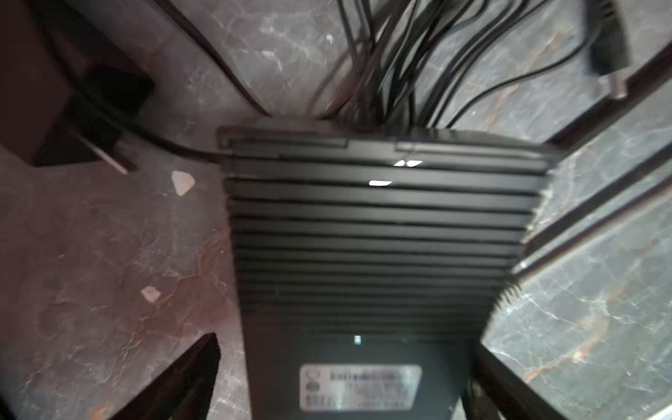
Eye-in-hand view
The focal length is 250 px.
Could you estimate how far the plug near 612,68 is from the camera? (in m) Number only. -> 0.088
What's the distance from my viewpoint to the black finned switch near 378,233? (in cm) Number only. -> 5.4
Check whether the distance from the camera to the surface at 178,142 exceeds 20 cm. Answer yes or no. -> no
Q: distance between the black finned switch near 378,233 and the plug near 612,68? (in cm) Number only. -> 10.8
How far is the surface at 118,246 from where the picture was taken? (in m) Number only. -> 0.100
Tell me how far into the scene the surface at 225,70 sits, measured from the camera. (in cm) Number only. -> 8.6
